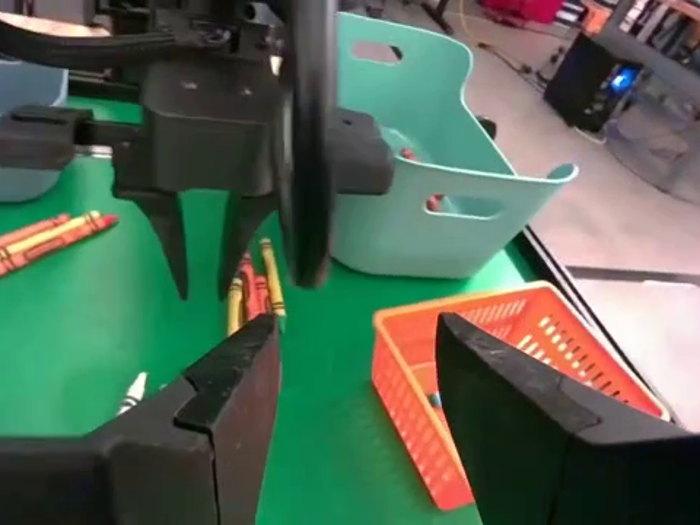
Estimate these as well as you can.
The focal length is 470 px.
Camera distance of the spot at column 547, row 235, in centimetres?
217.2 cm
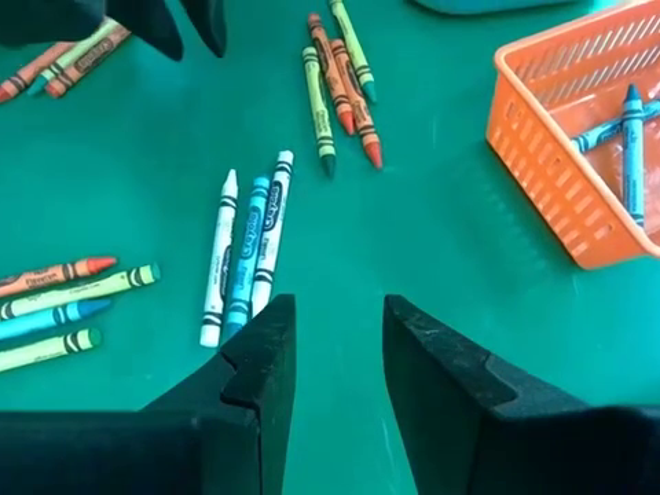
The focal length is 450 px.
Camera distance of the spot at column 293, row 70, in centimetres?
26.9 cm
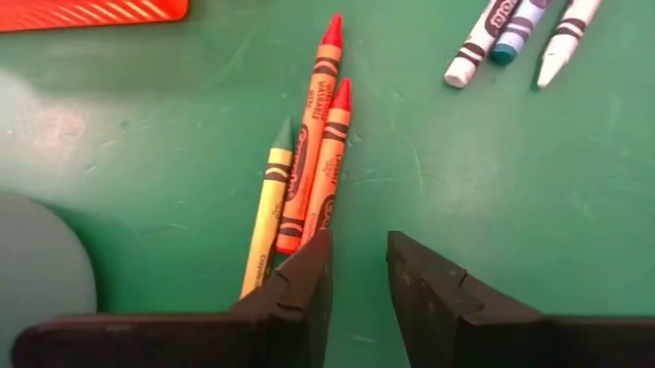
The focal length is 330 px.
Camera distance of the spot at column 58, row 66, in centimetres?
14.6 cm
